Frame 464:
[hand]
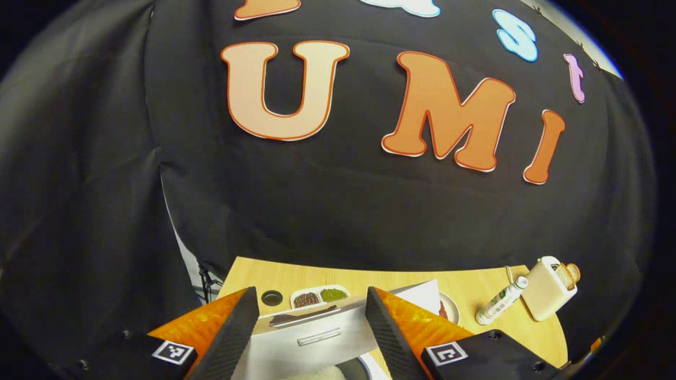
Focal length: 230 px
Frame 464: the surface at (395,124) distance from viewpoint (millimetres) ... 489
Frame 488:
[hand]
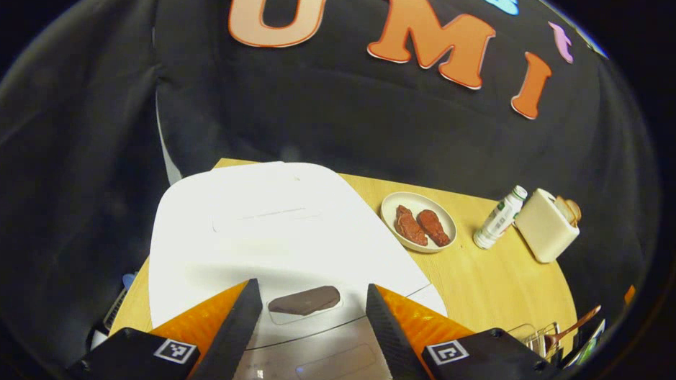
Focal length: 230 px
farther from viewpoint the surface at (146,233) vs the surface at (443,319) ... surface at (146,233)
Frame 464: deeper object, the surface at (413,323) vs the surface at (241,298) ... surface at (241,298)
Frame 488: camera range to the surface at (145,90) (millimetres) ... 489
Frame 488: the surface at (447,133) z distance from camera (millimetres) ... 597
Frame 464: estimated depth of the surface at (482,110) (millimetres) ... 453
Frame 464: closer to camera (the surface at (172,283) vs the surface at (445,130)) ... surface at (445,130)
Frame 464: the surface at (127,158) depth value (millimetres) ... 451
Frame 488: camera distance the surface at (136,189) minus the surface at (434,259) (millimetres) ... 155
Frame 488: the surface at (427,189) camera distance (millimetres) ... 692
